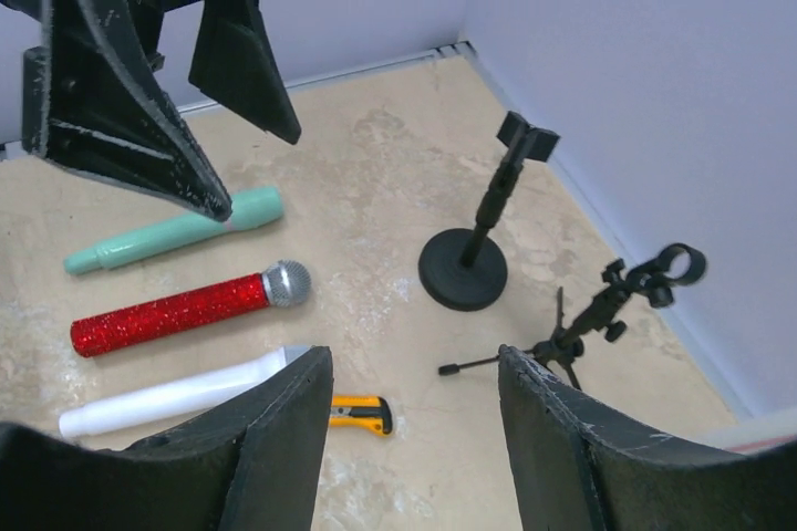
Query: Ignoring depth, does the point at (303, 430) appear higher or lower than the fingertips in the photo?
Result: lower
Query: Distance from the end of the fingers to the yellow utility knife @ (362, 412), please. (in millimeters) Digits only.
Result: 353
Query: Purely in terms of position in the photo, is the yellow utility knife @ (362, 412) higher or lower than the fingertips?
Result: lower
